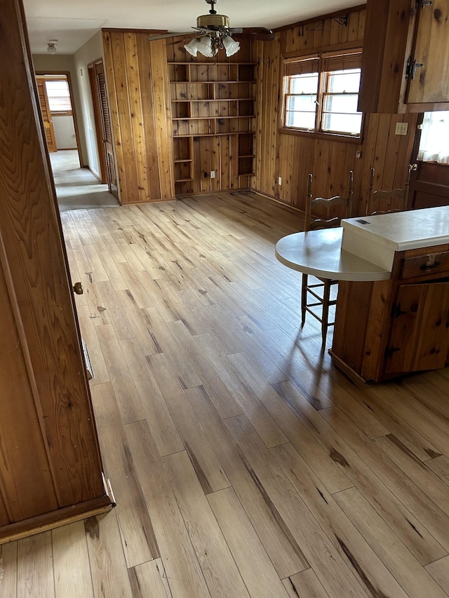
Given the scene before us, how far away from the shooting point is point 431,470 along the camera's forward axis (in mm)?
1998

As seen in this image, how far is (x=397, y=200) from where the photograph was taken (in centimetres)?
448

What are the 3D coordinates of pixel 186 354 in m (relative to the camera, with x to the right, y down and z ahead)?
(-0.25, 0.37, 2.93)

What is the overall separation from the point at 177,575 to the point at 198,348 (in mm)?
1548

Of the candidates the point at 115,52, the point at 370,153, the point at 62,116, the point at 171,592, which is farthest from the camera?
the point at 62,116

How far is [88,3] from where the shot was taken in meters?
4.23

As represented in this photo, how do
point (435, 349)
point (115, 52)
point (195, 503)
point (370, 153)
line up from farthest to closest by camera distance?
point (115, 52) > point (370, 153) > point (435, 349) > point (195, 503)

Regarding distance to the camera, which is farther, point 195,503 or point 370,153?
point 370,153

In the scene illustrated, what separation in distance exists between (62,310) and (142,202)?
18.6ft

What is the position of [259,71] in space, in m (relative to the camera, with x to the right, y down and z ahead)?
(0.55, -3.54, 6.84)

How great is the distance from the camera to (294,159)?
628cm

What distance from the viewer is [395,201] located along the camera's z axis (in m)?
4.52

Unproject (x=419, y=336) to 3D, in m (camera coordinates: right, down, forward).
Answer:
(1.09, 0.21, 2.46)

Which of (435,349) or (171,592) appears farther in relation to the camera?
(435,349)

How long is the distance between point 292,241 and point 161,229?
3.35m

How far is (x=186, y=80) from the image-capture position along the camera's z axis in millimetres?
6672

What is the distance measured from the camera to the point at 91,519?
180cm

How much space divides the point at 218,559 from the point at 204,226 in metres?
4.57

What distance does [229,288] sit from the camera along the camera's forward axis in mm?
3918

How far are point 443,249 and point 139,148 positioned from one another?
531 cm

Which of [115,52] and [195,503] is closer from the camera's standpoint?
[195,503]

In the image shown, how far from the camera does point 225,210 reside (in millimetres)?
6527

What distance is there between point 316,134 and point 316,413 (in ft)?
14.2
